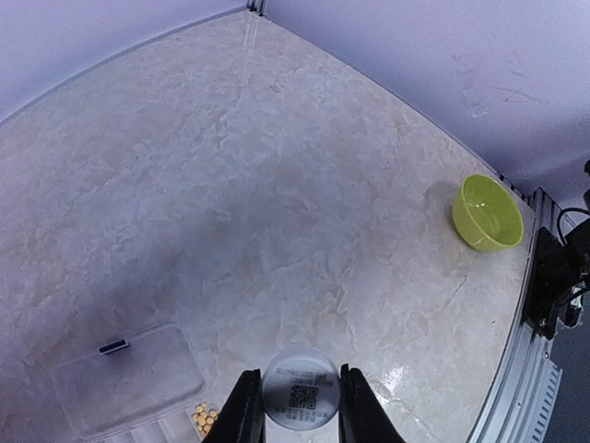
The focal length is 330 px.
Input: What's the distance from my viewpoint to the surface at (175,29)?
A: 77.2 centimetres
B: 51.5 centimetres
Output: B: 51.5 centimetres
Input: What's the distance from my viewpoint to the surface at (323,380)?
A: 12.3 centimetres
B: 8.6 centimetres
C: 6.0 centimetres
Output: B: 8.6 centimetres
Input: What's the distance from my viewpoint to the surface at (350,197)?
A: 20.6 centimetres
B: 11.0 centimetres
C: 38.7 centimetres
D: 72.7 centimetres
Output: C: 38.7 centimetres
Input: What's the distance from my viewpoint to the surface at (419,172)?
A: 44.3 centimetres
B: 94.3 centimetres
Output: A: 44.3 centimetres
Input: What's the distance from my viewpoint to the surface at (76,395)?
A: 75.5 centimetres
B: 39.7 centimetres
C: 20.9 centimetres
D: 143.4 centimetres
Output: C: 20.9 centimetres
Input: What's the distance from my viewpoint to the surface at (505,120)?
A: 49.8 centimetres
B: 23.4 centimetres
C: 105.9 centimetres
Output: A: 49.8 centimetres
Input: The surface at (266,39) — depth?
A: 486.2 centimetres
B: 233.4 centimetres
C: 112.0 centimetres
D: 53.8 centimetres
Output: D: 53.8 centimetres
